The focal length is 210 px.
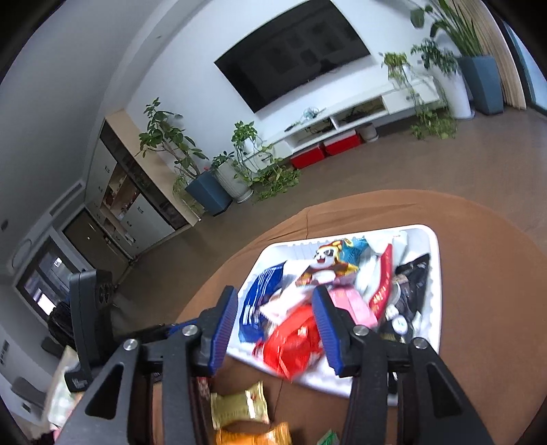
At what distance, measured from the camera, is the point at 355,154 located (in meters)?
1.526

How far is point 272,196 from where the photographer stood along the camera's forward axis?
6.108 ft

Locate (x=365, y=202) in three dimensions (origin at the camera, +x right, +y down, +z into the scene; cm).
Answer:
(15.9, -6.2, 33.7)

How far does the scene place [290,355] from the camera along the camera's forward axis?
16.1cm

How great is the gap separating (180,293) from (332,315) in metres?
1.926

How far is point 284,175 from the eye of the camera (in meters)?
1.924

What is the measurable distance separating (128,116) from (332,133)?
9.215 ft

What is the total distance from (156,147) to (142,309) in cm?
200.2

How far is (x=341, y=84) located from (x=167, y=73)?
1.903 meters

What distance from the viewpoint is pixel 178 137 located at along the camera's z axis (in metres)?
2.060

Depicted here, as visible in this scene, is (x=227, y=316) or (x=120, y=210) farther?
(x=120, y=210)

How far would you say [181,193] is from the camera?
2.658 metres

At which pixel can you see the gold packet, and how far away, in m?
[239,407], 0.170 m

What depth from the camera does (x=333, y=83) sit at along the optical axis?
1429 mm

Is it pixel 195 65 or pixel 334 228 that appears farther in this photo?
pixel 195 65

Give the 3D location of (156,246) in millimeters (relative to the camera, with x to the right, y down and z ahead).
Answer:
(-2216, 161, 3533)

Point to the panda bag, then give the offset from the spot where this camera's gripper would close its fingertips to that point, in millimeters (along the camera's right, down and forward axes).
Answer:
[325,264], offset (52, -9, 84)

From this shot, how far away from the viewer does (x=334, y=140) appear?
5.436 ft

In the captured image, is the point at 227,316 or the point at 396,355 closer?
the point at 396,355

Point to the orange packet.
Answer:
(253, 439)
